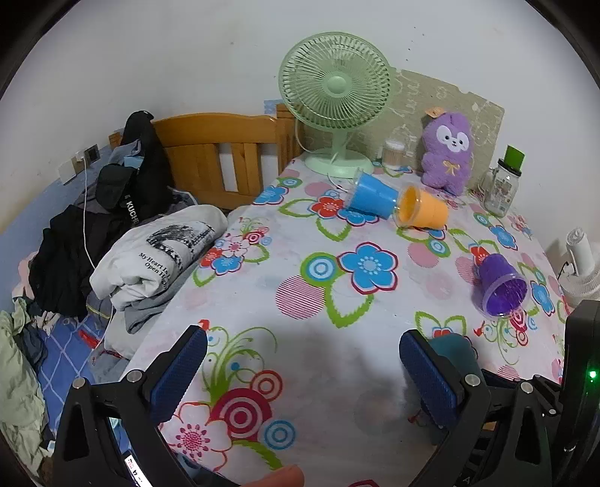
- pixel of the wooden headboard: (218, 157)
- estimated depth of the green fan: 337 mm
